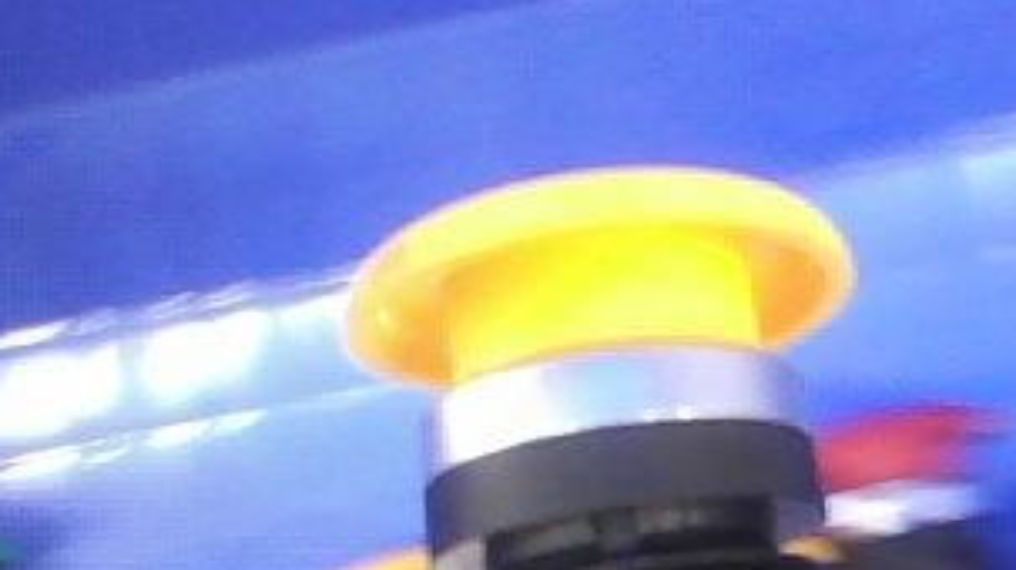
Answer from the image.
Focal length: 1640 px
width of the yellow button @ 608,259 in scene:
1.1 cm
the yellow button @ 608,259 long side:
3.3 cm
